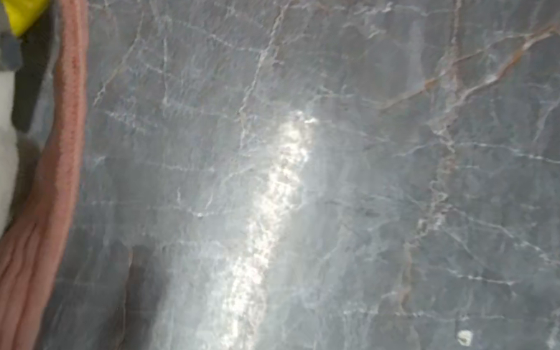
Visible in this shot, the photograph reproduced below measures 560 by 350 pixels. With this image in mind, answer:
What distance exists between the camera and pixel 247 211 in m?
0.146

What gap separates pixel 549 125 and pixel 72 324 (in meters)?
0.162

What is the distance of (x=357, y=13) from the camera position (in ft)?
0.522

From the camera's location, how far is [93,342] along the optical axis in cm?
12.7

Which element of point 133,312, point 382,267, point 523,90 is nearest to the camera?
point 133,312

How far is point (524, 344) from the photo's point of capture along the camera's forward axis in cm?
19.0

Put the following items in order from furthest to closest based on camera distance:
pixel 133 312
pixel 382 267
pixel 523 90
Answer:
1. pixel 523 90
2. pixel 382 267
3. pixel 133 312

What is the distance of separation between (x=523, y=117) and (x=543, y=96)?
0.010 m

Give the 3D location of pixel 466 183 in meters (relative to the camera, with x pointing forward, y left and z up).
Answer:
(0.179, -0.054, -0.001)

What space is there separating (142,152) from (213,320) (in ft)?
0.159

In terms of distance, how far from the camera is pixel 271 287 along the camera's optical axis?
0.150 meters

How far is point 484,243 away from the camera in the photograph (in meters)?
0.182

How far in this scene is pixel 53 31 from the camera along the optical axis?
0.381ft

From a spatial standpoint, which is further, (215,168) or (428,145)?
(428,145)

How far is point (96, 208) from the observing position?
0.126 metres

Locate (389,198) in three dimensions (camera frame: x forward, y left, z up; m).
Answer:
(0.166, -0.030, -0.006)

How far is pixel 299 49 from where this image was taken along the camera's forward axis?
15.1 centimetres

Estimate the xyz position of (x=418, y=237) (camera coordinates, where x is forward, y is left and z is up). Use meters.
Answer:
(0.171, -0.038, -0.017)

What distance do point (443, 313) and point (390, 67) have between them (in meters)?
0.072

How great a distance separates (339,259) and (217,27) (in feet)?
0.241

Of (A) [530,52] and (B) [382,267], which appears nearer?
(B) [382,267]

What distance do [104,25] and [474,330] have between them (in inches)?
5.63

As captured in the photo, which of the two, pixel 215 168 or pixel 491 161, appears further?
pixel 491 161
